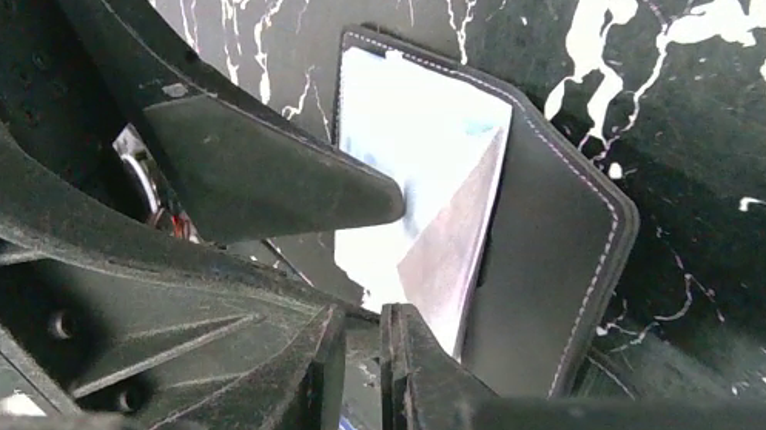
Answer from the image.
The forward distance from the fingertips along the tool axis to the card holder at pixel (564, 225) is 3.3 cm.
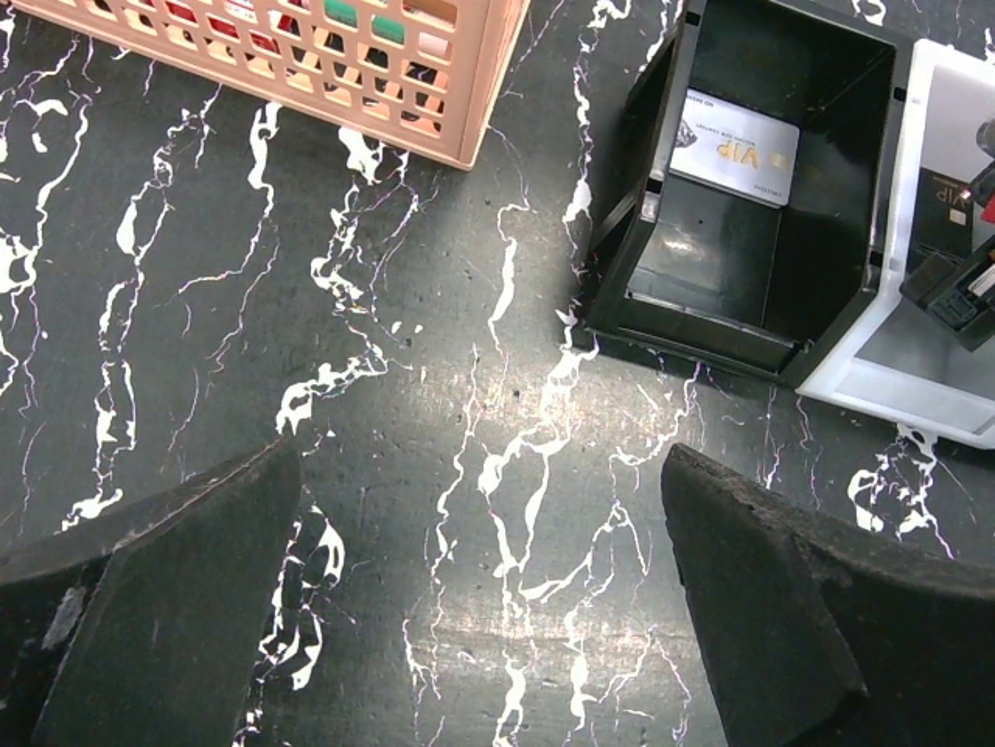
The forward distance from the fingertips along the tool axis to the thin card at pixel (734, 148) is 25.5 cm.
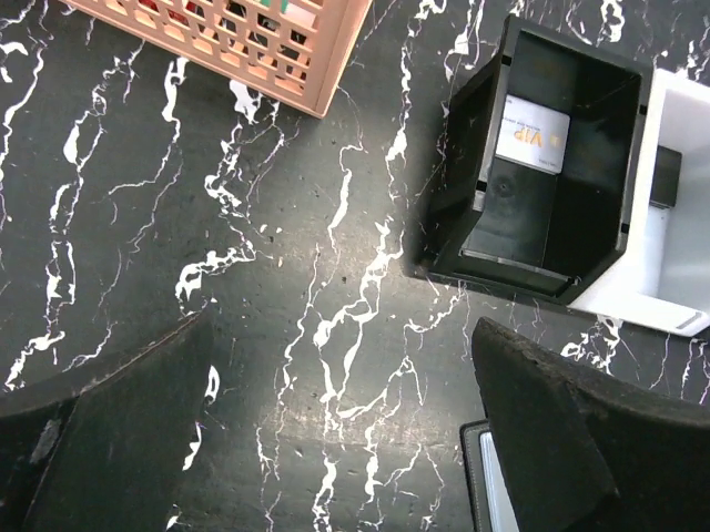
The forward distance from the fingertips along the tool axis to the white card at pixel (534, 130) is 24.9 cm.
